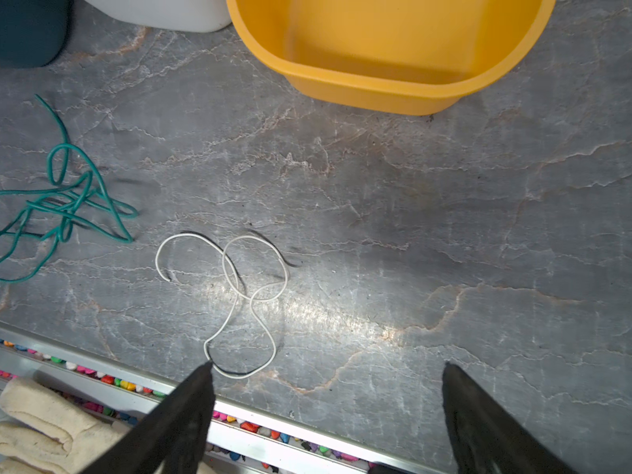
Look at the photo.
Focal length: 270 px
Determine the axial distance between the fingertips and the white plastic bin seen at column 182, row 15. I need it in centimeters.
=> roughly 16.4 cm
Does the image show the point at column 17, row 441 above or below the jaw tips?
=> below
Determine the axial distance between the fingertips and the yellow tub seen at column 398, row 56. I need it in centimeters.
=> roughly 16.0 cm
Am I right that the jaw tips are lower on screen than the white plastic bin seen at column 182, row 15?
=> yes
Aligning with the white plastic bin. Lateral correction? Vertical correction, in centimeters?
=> left by 9.7 cm, up by 12.8 cm
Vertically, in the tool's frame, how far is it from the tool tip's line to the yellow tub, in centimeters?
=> up by 10.5 cm
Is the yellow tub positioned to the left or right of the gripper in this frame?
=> right
